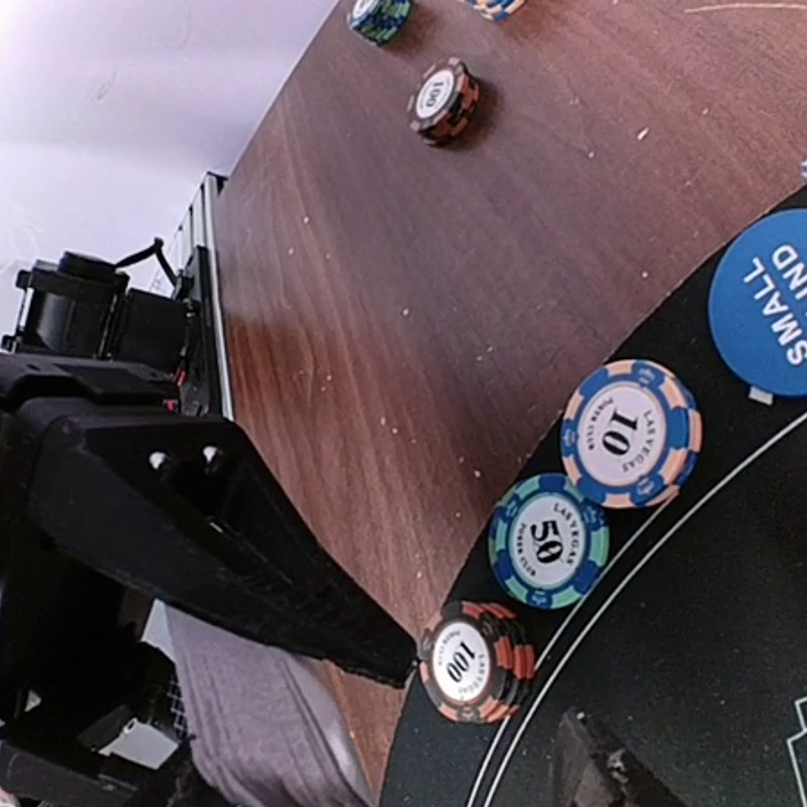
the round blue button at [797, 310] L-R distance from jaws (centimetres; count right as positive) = +10
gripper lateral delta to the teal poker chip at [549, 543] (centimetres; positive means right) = +4
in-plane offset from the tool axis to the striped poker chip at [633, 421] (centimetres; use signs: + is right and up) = (+6, +3)
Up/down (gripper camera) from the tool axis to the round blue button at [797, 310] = up
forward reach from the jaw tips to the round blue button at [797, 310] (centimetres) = 6
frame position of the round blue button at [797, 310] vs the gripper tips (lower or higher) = higher
